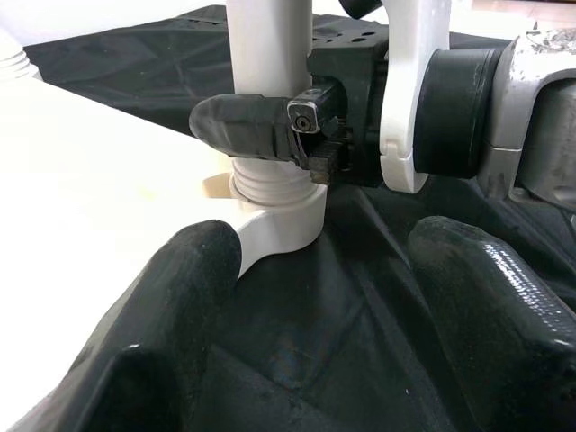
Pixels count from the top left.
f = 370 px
Question: Which one is more in the foreground, the socket at <279, 224> or the spot at pixel <168, 271>?
Answer: the spot at pixel <168, 271>

Question: The spot at pixel <268, 169> — depth? A rough figure will do.
Answer: 16 cm

Question: What distance is the spot at pixel <374, 286> from the camera at? A rough figure will do.
Answer: 17 cm

Question: Order the spot at pixel <490, 96> and the spot at pixel <152, 184> by distance to the camera: which is closest?
Answer: the spot at pixel <490, 96>

